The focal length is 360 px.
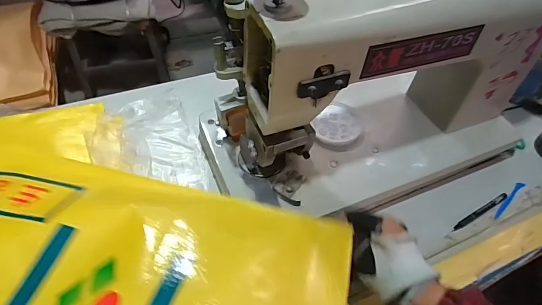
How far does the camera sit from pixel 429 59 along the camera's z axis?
0.414 metres

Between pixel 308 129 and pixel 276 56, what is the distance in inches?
6.48

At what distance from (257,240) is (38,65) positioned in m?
1.193

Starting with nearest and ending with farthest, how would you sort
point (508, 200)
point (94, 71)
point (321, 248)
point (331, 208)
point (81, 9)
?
point (321, 248)
point (331, 208)
point (508, 200)
point (81, 9)
point (94, 71)

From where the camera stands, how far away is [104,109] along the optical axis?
62.4 centimetres

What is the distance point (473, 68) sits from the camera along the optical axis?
48.1 centimetres

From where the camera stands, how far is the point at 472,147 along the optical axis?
1.884 ft

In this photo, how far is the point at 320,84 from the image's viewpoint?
375 mm

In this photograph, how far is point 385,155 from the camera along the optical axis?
0.553 m

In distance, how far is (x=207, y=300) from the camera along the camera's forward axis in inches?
12.92

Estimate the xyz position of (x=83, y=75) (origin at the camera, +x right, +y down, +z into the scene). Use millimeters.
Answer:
(-716, -299, 1400)

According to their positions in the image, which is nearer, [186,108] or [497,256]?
[497,256]

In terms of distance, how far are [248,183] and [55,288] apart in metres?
0.244

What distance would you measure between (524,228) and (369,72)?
1.230 ft

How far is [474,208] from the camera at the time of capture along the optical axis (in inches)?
21.95

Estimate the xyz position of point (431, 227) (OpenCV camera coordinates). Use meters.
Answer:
(0.247, 0.114, 0.551)

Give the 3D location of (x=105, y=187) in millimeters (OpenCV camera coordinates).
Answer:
(-187, 39, 423)

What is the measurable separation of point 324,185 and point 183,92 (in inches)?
12.80

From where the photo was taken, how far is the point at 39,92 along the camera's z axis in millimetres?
1153

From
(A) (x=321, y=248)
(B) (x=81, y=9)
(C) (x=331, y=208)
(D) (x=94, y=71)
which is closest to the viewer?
(A) (x=321, y=248)

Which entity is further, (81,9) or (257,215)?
(81,9)

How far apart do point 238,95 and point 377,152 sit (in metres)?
0.232

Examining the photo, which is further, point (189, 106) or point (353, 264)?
point (189, 106)
